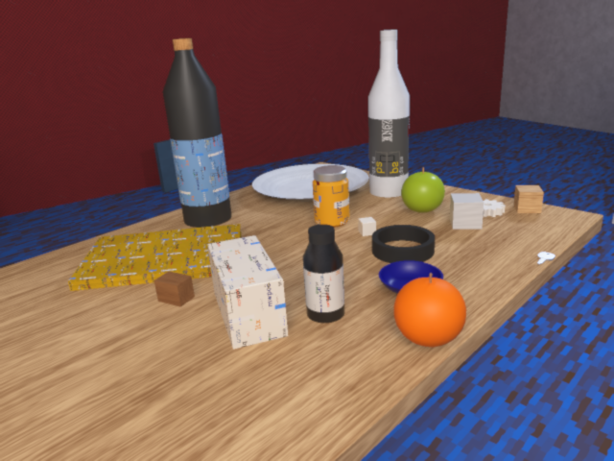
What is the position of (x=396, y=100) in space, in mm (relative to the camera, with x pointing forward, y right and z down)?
(922, 162, -235)

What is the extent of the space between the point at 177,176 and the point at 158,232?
107 millimetres

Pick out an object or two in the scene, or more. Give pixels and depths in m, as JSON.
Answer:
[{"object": "box", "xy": [247, 291], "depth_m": 0.539}, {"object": "bottle", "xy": [196, 139], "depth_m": 0.845}, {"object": "block", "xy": [175, 288], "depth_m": 0.642}]

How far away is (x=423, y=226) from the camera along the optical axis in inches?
33.35

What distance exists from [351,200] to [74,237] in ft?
6.974

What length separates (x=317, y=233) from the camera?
0.563m

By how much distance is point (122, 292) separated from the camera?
697 mm

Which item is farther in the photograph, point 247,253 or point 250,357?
point 247,253

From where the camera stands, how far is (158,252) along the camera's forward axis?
2.552 feet

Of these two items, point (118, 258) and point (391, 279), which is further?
point (118, 258)

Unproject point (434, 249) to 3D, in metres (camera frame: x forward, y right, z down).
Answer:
(0.741, 0.184, 0.027)

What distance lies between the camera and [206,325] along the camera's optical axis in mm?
607

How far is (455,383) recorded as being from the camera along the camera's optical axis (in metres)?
1.445

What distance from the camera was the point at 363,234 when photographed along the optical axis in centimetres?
82.1

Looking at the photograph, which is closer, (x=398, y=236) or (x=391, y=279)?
(x=391, y=279)

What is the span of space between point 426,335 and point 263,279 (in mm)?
178

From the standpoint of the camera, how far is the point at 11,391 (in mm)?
515

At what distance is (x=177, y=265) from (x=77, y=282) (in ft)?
0.450
